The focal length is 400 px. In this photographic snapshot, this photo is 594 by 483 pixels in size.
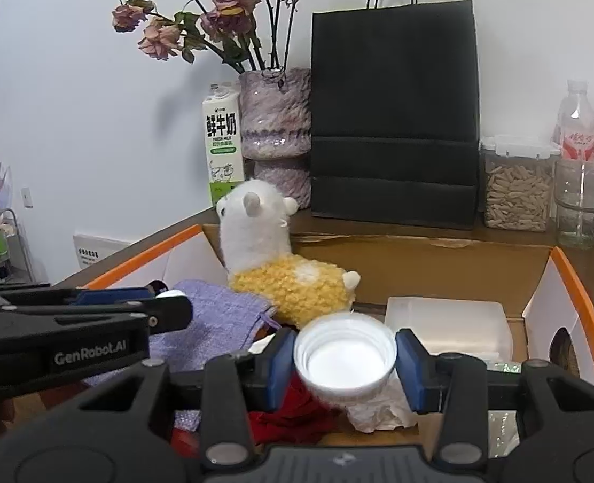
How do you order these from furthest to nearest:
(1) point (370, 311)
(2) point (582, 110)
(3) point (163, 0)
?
(3) point (163, 0)
(2) point (582, 110)
(1) point (370, 311)

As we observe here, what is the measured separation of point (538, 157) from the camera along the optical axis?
0.456 m

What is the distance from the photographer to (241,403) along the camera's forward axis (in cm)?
7.5

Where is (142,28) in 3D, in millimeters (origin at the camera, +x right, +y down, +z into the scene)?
(-400, -524, 839)

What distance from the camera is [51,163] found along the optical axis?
1.208 meters

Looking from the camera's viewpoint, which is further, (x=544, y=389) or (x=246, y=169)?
(x=246, y=169)

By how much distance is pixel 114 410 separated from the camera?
0.248 ft

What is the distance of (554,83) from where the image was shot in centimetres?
49.3

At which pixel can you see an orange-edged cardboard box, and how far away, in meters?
(587, 311), 0.177 meters

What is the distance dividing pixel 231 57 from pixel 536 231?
21.90 inches

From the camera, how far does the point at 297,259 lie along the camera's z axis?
1.045ft

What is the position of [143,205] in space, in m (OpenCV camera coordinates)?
(-0.418, -0.095, 1.020)

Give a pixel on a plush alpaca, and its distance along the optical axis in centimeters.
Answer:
(281, 264), 31.2 centimeters

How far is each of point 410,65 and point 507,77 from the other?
0.584 ft

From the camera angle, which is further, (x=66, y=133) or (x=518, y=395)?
(x=66, y=133)

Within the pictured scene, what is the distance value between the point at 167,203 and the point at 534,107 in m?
0.842

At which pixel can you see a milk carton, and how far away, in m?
(224,143), 0.707 m

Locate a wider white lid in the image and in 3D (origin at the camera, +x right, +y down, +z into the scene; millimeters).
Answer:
(345, 363), at (16, 41, 129)

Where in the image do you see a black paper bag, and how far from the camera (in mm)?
[394, 107], 534 mm

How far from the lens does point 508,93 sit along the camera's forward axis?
53.9 cm

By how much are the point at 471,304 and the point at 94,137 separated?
112.5 centimetres

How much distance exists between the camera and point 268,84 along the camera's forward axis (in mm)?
601
